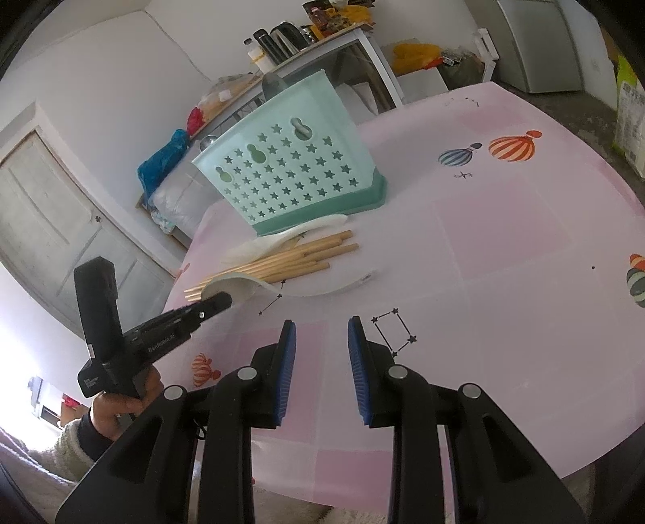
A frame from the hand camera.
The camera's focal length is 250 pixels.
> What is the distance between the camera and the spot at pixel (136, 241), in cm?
Approximately 148 cm.
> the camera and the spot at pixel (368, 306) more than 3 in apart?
Yes.
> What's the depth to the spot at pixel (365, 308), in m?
Approximately 0.17 m.
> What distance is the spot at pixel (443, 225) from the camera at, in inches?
Approximately 7 in.
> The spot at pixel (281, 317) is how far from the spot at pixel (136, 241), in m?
Approximately 1.85 m.
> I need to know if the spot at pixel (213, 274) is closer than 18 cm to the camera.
No.
